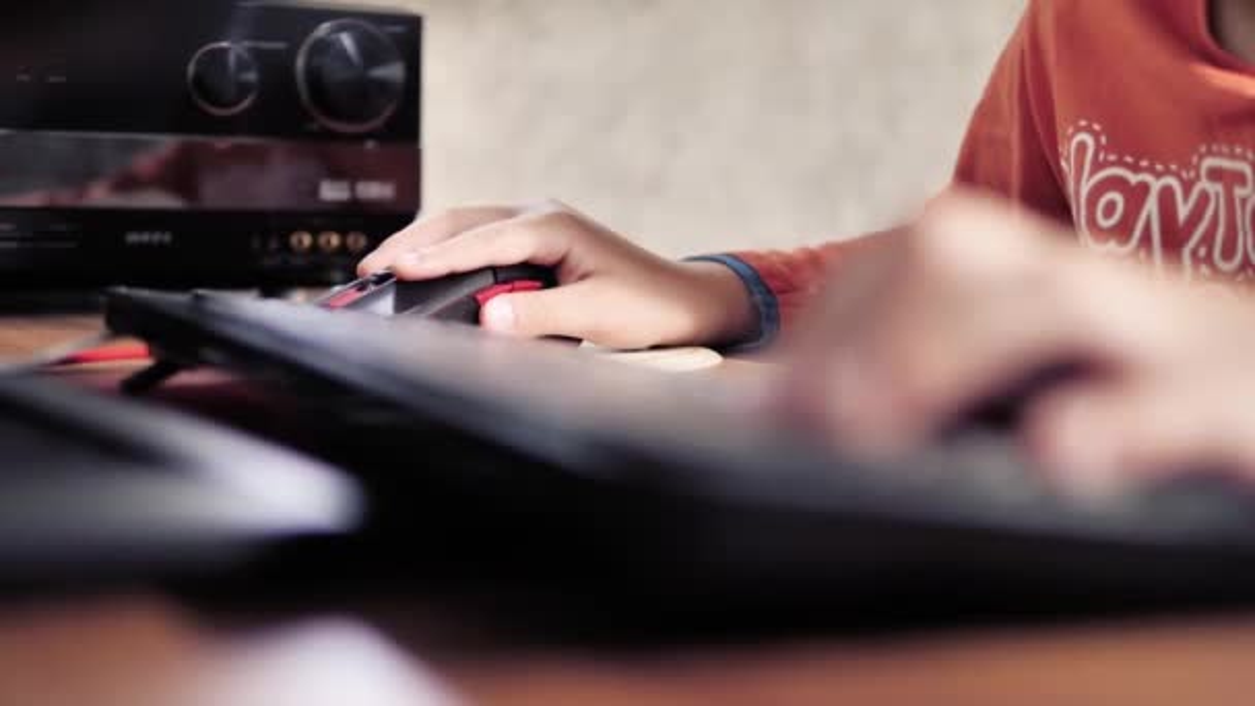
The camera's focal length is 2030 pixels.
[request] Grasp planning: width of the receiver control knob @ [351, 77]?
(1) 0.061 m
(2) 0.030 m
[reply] 1
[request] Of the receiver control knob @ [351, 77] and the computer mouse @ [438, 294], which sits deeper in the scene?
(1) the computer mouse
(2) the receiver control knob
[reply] 2
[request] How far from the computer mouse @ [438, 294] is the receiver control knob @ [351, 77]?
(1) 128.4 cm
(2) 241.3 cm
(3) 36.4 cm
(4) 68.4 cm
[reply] 3
